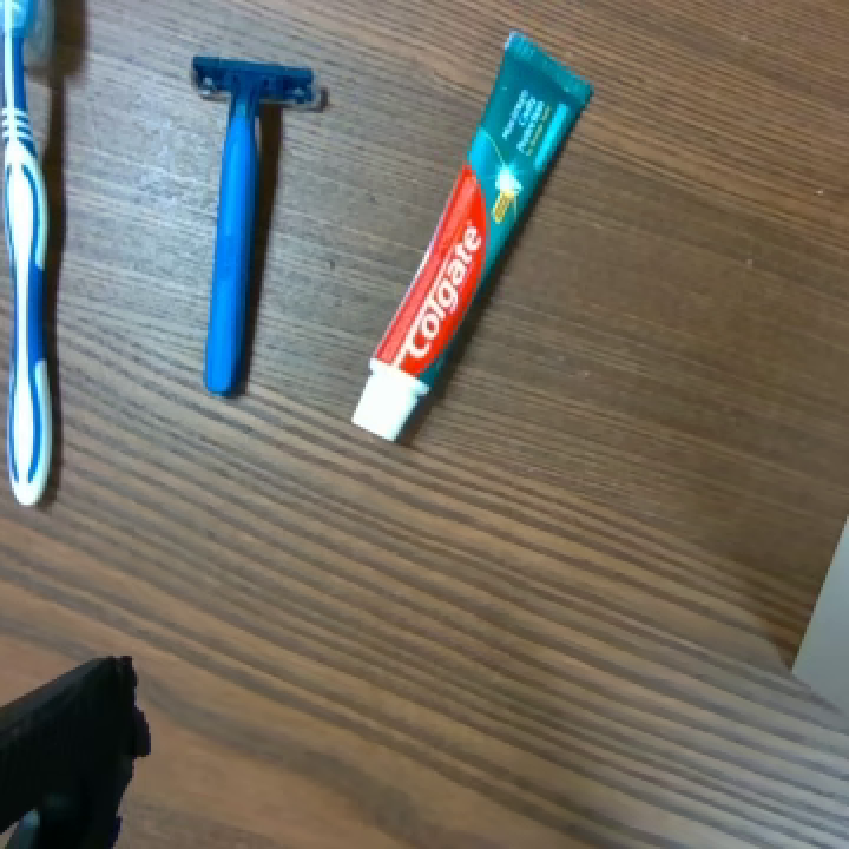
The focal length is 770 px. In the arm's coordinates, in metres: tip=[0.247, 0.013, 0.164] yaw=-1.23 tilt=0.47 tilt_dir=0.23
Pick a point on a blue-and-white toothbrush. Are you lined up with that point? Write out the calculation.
Blue-and-white toothbrush: at (24, 392)
Spot straight below the gripper: (478, 529)
Error right in the image ~ -0.153 m
Error up in the image ~ 0.046 m
Image right, in the arm's axes = (cos(yaw), sin(yaw)) = (cos(-1.23), sin(-1.23)) = (0.334, -0.942)
Image up, in the arm's axes = (-sin(yaw), cos(yaw)) = (0.942, 0.334)
Move = error right * image right + error up * image up = -0.153 * (0.334, -0.942) + 0.046 * (0.942, 0.334) = (-0.008, 0.159) m
Goal = tip + move = (0.247, 0.013) + (-0.008, 0.159) = (0.239, 0.172) m
Distance to move = sqrt((-0.008)**2 + 0.159**2) = 0.159 m
Lined up (within 0.02 m)? 0.159 >= 0.02, so no
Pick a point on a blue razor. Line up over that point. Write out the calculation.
Blue razor: at (255, 83)
Spot straight below the gripper: (478, 529)
Error right in the image ~ -0.077 m
Error up in the image ~ 0.150 m
Image right, in the arm's axes = (cos(yaw), sin(yaw)) = (cos(-1.23), sin(-1.23)) = (0.334, -0.942)
Image up, in the arm's axes = (-sin(yaw), cos(yaw)) = (0.942, 0.334)
Move = error right * image right + error up * image up = -0.077 * (0.334, -0.942) + 0.150 * (0.942, 0.334) = (0.116, 0.123) m
Goal = tip + move = (0.247, 0.013) + (0.116, 0.123) = (0.363, 0.136) m
Distance to move = sqrt(0.116**2 + 0.123**2) = 0.169 m
Lined up already (within 0.02 m)? 0.169 >= 0.02, so no
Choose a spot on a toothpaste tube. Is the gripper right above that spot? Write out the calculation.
Toothpaste tube: at (538, 102)
Spot straight below the gripper: (478, 529)
Error right in the image ~ 0.018 m
Error up in the image ~ 0.147 m
Image right, in the arm's axes = (cos(yaw), sin(yaw)) = (cos(-1.23), sin(-1.23)) = (0.334, -0.942)
Image up, in the arm's axes = (-sin(yaw), cos(yaw)) = (0.942, 0.334)
Move = error right * image right + error up * image up = 0.018 * (0.334, -0.942) + 0.147 * (0.942, 0.334) = (0.144, 0.032) m
Goal = tip + move = (0.247, 0.013) + (0.144, 0.032) = (0.391, 0.045) m
Distance to move = sqrt(0.144**2 + 0.032**2) = 0.148 m
Lined up (within 0.02 m)? 0.148 >= 0.02, so no
